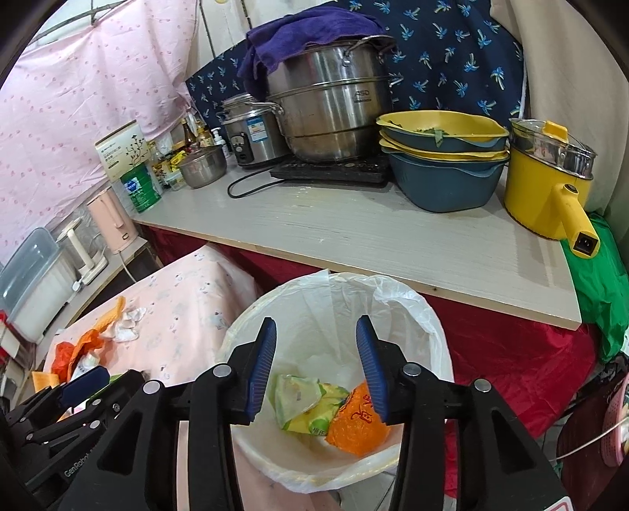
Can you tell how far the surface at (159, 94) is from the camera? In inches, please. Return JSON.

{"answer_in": 30.9}

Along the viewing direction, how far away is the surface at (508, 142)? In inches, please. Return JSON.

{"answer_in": 10.9}

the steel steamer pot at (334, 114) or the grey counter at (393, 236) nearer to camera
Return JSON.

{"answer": "grey counter"}

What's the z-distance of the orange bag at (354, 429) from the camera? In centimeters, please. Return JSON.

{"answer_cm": 31.0}

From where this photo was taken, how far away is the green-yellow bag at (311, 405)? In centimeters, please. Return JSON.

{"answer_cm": 30.9}

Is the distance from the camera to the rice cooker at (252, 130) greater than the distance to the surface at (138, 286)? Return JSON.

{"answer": true}

